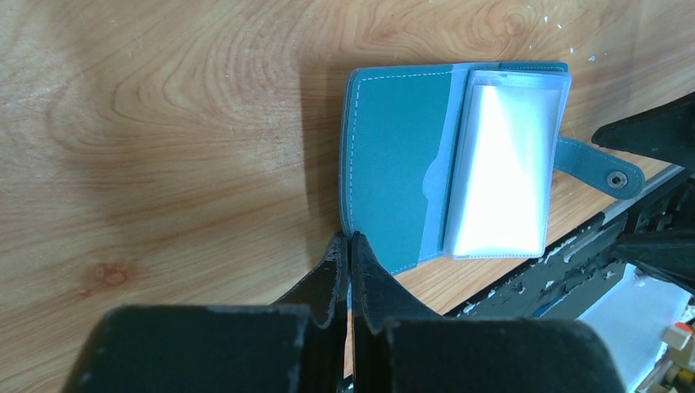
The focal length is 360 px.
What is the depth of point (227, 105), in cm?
11.5
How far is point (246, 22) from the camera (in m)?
0.11
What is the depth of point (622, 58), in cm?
23.9
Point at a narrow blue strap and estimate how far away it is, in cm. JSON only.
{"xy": [606, 172], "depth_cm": 19.6}
